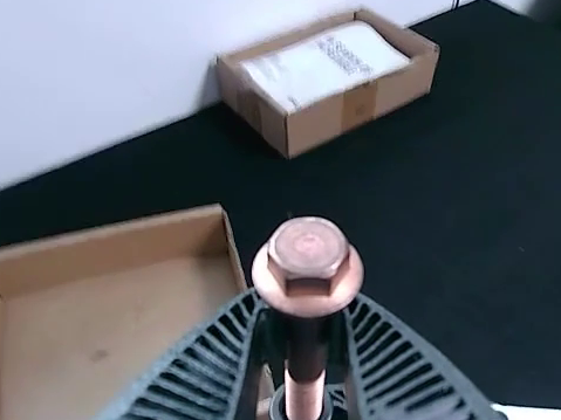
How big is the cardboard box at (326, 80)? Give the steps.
True size ≈ 20.2 cm
Edge pixels: (238, 112), (433, 42)
Size in the image = √((433 − 238)² + (112 − 42)²) = 207 px
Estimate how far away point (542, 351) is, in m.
0.363
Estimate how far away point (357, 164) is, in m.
0.475
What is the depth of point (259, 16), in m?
0.492
